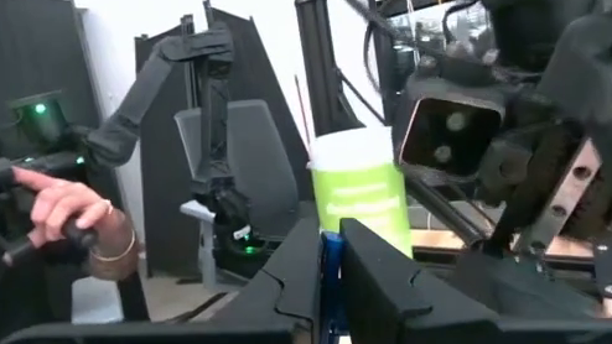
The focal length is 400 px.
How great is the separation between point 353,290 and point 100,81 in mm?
2465

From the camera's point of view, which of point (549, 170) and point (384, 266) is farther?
point (549, 170)

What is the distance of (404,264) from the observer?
77 mm

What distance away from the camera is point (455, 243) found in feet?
2.05

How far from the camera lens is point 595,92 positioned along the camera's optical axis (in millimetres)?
142

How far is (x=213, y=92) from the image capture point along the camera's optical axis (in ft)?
2.23

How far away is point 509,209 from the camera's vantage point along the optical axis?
0.660 ft

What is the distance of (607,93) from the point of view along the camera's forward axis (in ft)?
0.45

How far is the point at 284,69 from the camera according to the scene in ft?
8.51

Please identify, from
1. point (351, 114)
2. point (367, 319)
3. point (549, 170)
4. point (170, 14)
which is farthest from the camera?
point (170, 14)

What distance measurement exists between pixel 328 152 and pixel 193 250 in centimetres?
237.9

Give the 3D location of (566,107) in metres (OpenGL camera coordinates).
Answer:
(0.098, 0.025, -0.153)

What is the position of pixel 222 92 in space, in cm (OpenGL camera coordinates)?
(-14.5, 13.9, -69.0)

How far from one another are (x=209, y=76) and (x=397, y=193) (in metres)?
0.39

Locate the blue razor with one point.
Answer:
(327, 282)

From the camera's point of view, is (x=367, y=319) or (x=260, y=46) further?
(x=260, y=46)

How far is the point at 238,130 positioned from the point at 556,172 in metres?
1.57

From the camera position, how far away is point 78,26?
2014mm
